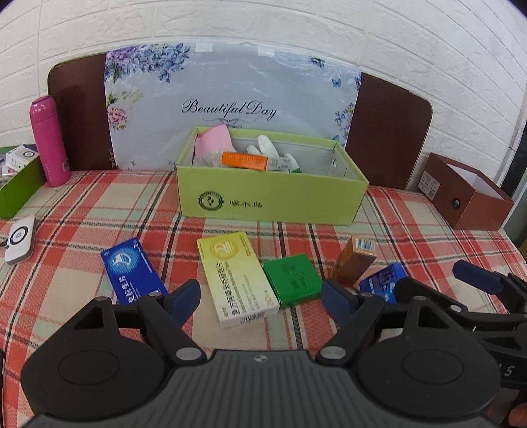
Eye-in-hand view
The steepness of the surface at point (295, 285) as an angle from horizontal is 0 deg.
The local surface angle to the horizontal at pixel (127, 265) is 1 deg.
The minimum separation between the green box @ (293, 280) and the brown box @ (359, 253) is 2 centimetres.
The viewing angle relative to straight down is 51 deg.
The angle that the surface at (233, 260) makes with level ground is 1 deg.
